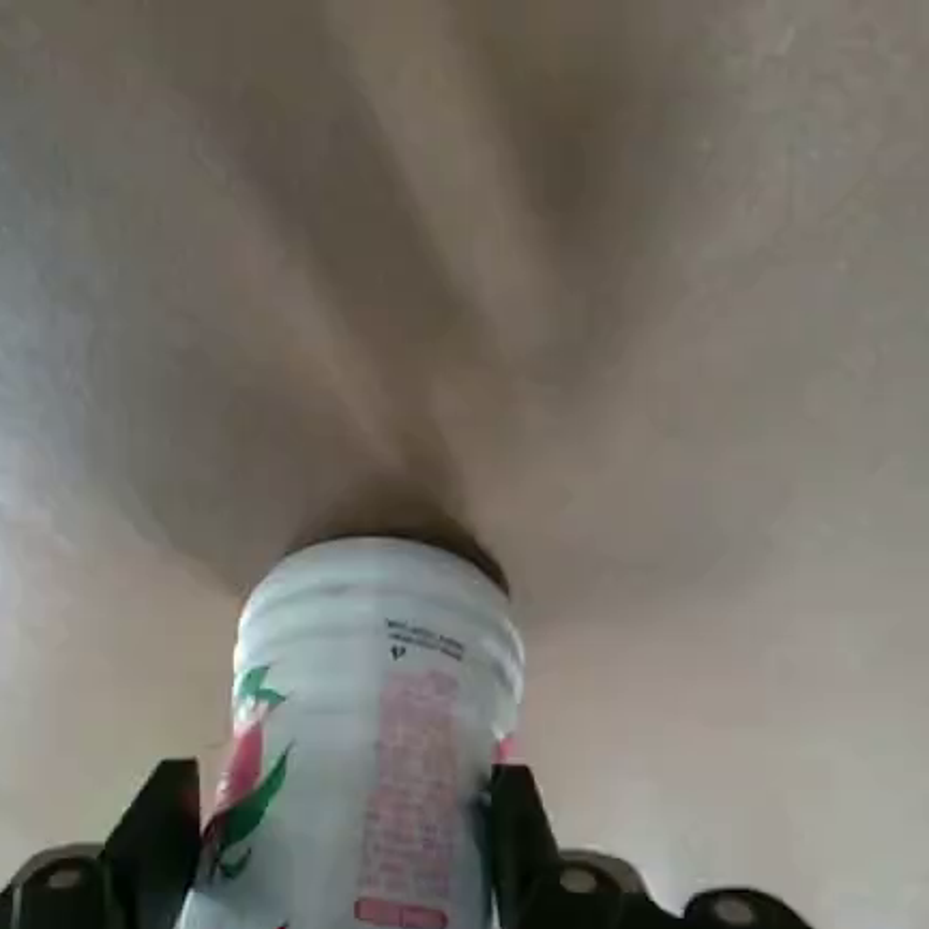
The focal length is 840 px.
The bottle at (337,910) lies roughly 4 centimeters from the fingertips.
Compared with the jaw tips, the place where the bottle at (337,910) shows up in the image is lower.
